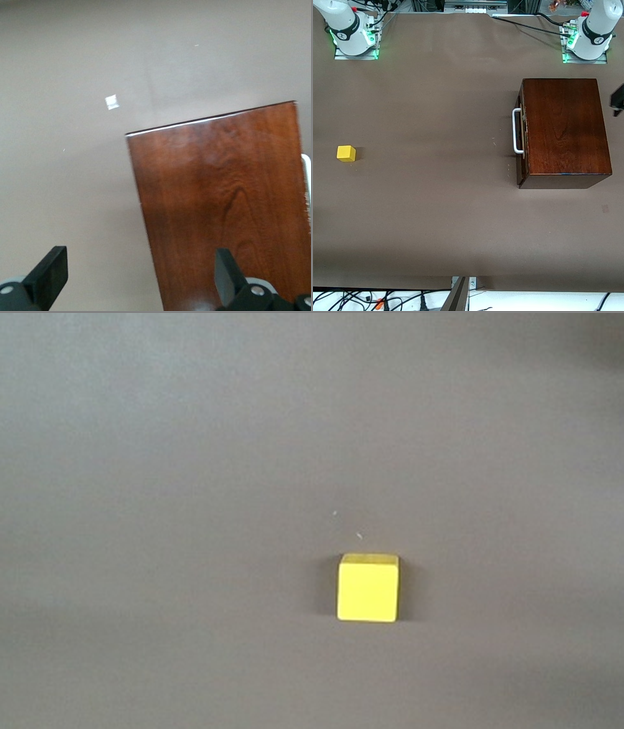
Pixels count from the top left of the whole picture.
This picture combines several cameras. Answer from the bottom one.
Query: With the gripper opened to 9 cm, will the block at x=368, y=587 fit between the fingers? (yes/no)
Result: Yes.
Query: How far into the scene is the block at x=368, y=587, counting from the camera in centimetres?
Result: 53.0 cm.
